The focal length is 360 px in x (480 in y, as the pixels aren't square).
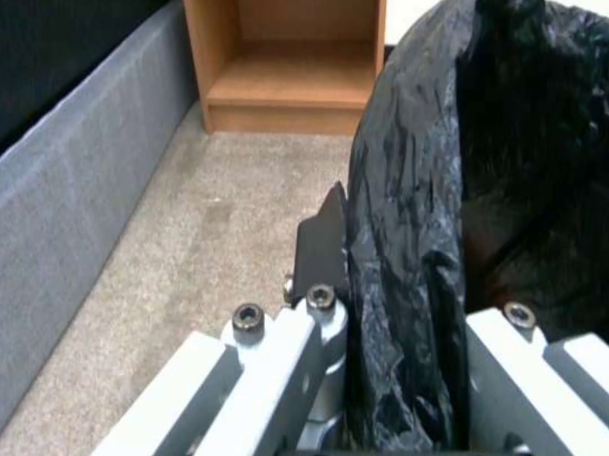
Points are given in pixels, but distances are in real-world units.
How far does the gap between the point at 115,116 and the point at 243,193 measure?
0.234 meters

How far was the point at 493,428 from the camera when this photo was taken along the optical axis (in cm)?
8.3

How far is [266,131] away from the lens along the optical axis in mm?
831

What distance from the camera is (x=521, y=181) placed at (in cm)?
18.7

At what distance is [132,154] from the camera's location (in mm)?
657

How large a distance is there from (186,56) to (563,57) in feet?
2.810

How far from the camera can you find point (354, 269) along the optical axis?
0.344ft

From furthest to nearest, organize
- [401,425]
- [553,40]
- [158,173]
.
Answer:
[158,173]
[553,40]
[401,425]

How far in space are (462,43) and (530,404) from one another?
0.083 meters

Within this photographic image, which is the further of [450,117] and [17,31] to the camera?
[17,31]

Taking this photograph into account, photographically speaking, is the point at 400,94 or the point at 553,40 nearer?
the point at 400,94

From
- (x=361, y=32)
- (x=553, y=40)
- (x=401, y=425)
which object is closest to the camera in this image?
(x=401, y=425)

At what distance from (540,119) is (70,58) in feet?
2.047

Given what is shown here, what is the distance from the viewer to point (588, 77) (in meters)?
0.158

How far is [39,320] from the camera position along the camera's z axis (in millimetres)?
474

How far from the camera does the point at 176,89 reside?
32.56 inches

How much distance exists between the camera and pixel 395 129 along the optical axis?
0.357ft

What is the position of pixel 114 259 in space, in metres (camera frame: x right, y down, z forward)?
(-0.305, 0.038, 0.603)

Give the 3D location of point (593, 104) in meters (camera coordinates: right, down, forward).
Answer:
(0.137, -0.044, 0.163)

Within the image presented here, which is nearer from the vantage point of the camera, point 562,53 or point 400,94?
point 400,94

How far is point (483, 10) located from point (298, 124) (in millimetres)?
691

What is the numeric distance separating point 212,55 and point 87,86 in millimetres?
306

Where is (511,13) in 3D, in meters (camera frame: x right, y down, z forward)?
(0.083, -0.065, 0.139)
